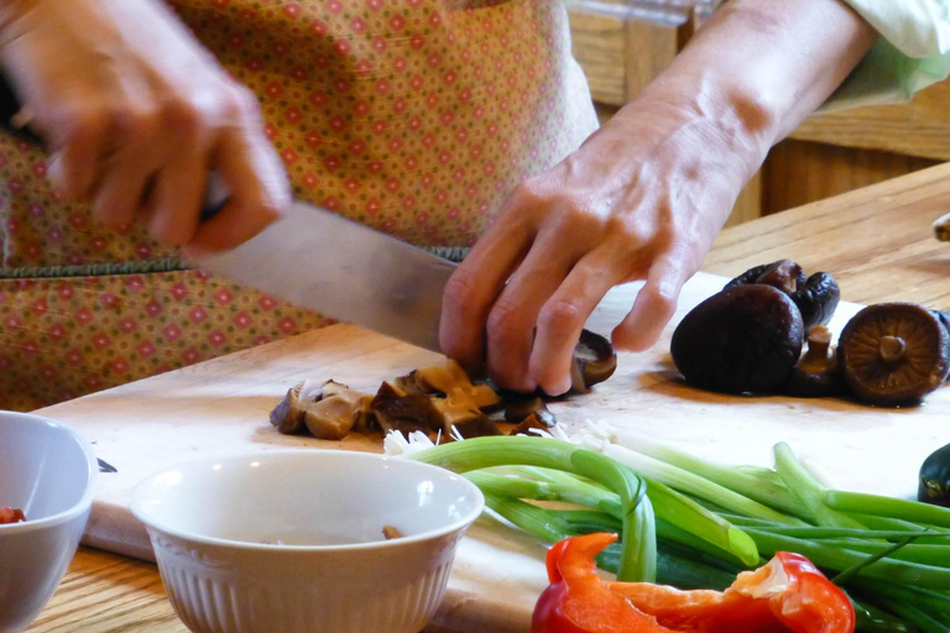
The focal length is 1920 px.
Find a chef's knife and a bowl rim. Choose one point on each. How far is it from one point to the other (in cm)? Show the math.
Chef's knife: at (342, 273), depth ≈ 95.3 cm
Bowl rim: at (307, 548), depth ≈ 64.4 cm
Offset across the image ≈ 9.9 cm
Depth offset = 95.3 - 64.4 = 30.9 cm
Total distance = √(offset across the image² + depth offset²) = √(9.9² + 30.9²) = 32.4 cm
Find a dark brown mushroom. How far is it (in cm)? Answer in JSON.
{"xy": [740, 340], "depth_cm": 97.2}
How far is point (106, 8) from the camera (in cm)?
78.2
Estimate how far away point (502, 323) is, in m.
0.96
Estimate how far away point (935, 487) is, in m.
0.79
